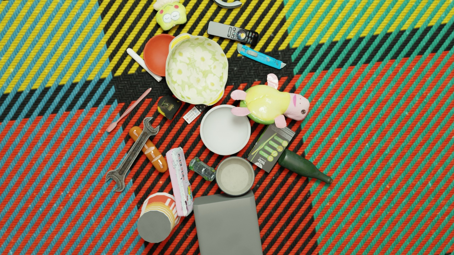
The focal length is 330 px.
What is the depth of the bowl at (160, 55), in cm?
95.7
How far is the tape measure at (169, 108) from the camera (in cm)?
96.9
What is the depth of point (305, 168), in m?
0.960
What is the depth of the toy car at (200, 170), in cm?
98.8
